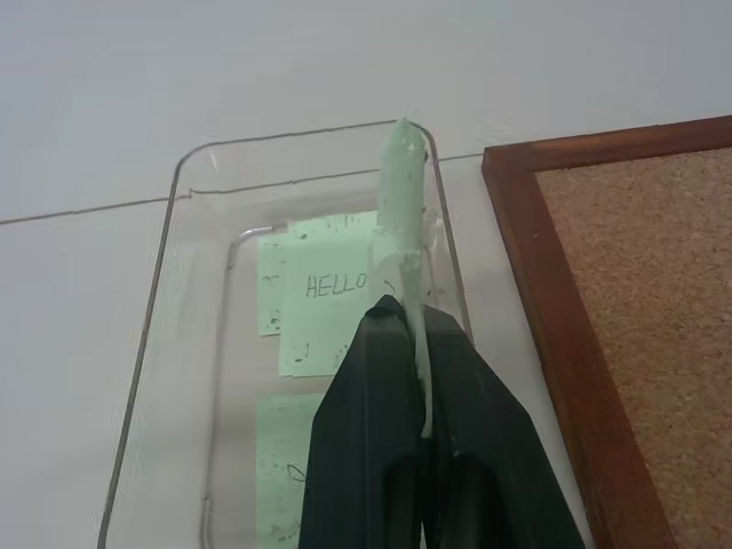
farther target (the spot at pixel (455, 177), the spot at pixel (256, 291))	the spot at pixel (455, 177)
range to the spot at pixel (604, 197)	8.1in
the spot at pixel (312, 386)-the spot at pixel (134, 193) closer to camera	the spot at pixel (312, 386)
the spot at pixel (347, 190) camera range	8.8in
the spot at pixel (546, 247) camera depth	7.7in
